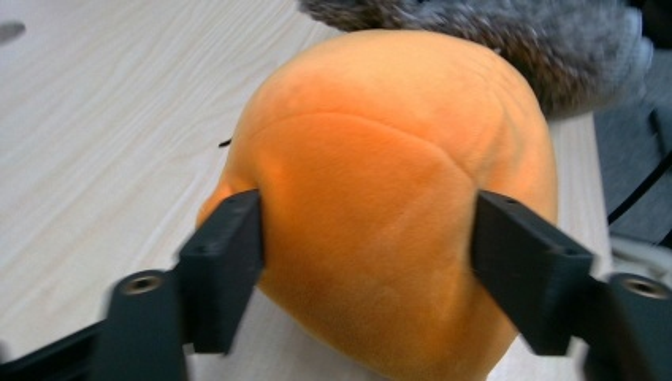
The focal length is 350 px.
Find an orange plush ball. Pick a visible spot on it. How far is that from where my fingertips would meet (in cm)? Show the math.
Where the fingertips would meet: pixel (365, 213), depth ≈ 11.4 cm
Orange plush ball: pixel (381, 197), depth ≈ 8.2 cm
Forward = object depth − fingertip depth = 8.2 − 11.4 = -3.2 cm
Right of the fingertips ≈ 0.1 cm
Down from the fingertips ≈ -0.6 cm
Total distance = √(forward² + right² + down²) = √((-3.2)² + 0.1² + (-0.6)²) = 3.3 cm
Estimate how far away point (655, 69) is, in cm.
135.9
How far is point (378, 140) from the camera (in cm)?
8.3
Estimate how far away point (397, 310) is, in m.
0.085
